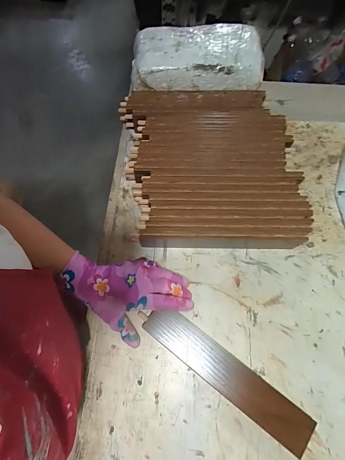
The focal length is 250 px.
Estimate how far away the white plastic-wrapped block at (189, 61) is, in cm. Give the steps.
Edge pixels: (133, 58), (264, 58)
Real span ≈ 25.4 cm
Apparent span = 264 - 133 = 131 px
Depth = focal length * real span / apparent span = 250 * 25.4 / 131 = 48.5 cm
